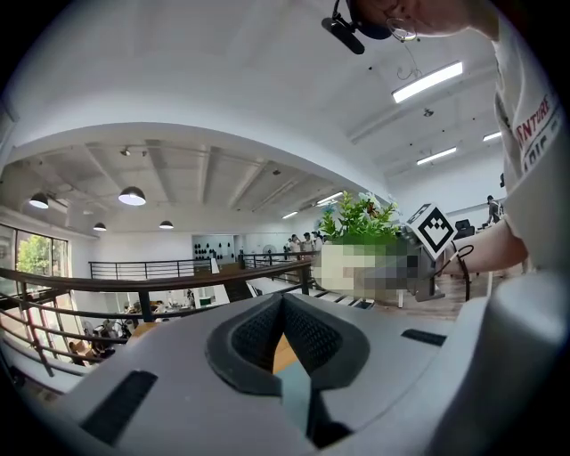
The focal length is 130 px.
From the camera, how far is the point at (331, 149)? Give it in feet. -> Maybe 6.5 feet.
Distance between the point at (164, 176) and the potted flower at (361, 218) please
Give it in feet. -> Somewhere around 17.0 feet.
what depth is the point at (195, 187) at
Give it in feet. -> About 14.1 feet.
